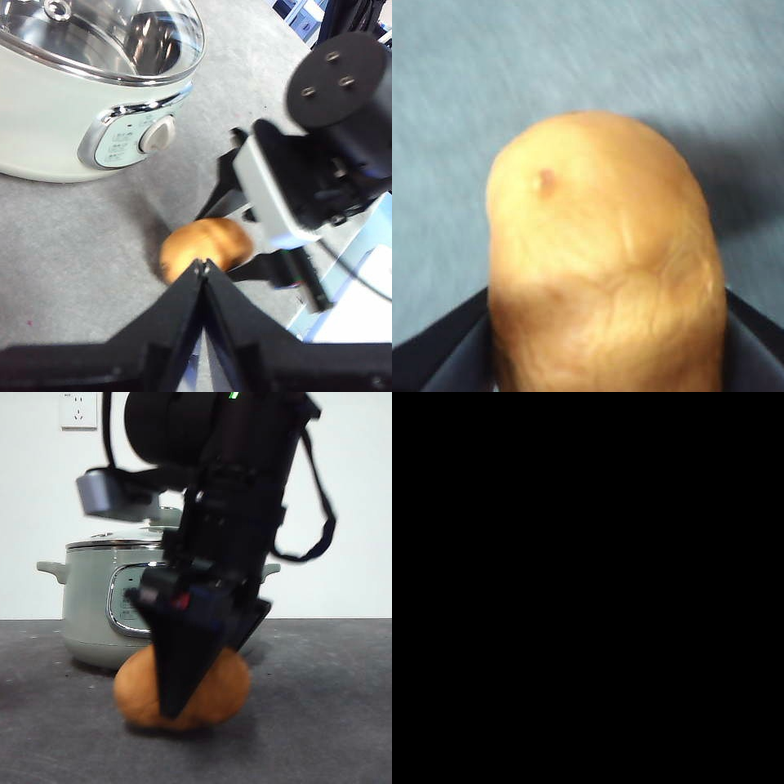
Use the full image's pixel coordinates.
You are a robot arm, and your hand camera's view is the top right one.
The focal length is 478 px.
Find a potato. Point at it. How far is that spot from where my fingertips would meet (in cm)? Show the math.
Where the fingertips would meet: pixel (617, 314), depth ≈ 12.3 cm
Potato: pixel (602, 265), depth ≈ 8.4 cm
Forward = object depth - fingertip depth = 8.4 - 12.3 = -3.9 cm
Right of the fingertips ≈ -0.3 cm
Down from the fingertips ≈ -1.8 cm
Straight-line distance = sqrt(forward^2 + right^2 + down^2) = sqrt((-3.9)^2 + (-0.3)^2 + (-1.8)^2) = 4.3 cm
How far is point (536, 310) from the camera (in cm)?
8.7
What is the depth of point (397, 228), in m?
0.146
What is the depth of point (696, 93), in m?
0.146
